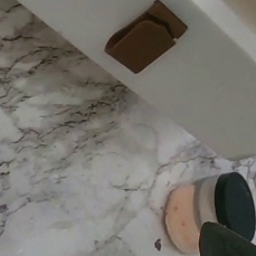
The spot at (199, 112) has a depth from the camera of 268 mm.
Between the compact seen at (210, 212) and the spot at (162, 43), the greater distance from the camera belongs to the compact seen at (210, 212).
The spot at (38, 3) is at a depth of 229 mm.
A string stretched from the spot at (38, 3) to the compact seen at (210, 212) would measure 214 mm.
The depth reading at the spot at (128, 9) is 217 mm.
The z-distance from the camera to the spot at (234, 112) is 260 mm.
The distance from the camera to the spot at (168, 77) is 250 mm.
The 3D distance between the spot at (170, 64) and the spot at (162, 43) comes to 22 mm.
